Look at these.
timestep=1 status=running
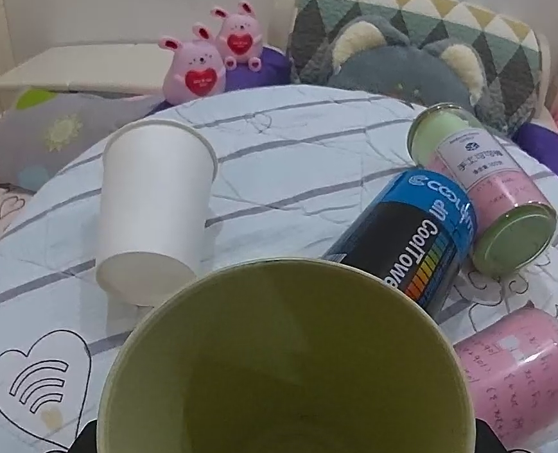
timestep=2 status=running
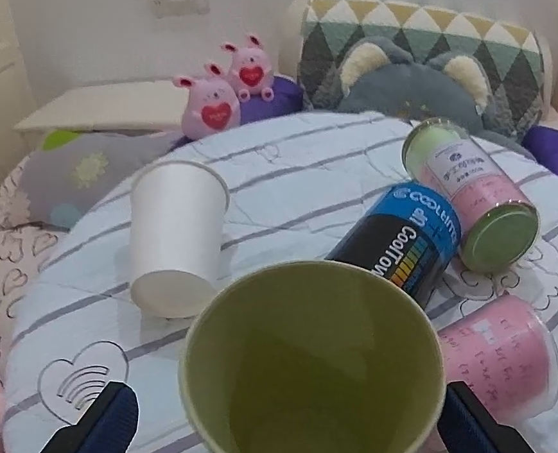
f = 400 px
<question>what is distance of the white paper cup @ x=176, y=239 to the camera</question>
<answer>The white paper cup @ x=176, y=239 is at a depth of 8.8 in.</answer>
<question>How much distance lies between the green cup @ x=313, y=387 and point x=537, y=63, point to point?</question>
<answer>The direct distance between the green cup @ x=313, y=387 and point x=537, y=63 works out to 41.3 in.</answer>
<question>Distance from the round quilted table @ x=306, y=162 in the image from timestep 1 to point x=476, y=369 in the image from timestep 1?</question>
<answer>The estimated distance from the round quilted table @ x=306, y=162 in the image from timestep 1 to point x=476, y=369 in the image from timestep 1 is 8.5 in.</answer>
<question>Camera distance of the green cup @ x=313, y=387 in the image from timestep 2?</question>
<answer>Looking through the camera, the green cup @ x=313, y=387 in the image from timestep 2 is about 6.6 in away.</answer>
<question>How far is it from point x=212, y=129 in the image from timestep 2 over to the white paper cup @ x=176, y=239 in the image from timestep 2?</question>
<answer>Measured point to point, point x=212, y=129 in the image from timestep 2 and the white paper cup @ x=176, y=239 in the image from timestep 2 are 20.4 in apart.</answer>
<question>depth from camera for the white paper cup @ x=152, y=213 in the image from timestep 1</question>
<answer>Relative to the camera, the white paper cup @ x=152, y=213 in the image from timestep 1 sits at a depth of 7.2 in.</answer>
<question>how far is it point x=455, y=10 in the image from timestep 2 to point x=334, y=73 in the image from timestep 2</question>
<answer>distance from point x=455, y=10 in the image from timestep 2 to point x=334, y=73 in the image from timestep 2 is roughly 17.2 in</answer>
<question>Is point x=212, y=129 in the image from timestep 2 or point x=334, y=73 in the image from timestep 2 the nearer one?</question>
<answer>The nearer to the camera, of point x=212, y=129 in the image from timestep 2 and point x=334, y=73 in the image from timestep 2, is point x=212, y=129 in the image from timestep 2.</answer>
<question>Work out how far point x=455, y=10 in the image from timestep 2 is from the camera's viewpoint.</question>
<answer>Point x=455, y=10 in the image from timestep 2 lies at roughly 37.1 in from the camera.</answer>
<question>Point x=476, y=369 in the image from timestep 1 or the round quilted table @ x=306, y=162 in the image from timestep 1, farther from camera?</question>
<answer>In terms of distance to the camera, between point x=476, y=369 in the image from timestep 1 and the round quilted table @ x=306, y=162 in the image from timestep 1 the larger belongs to the round quilted table @ x=306, y=162 in the image from timestep 1.</answer>
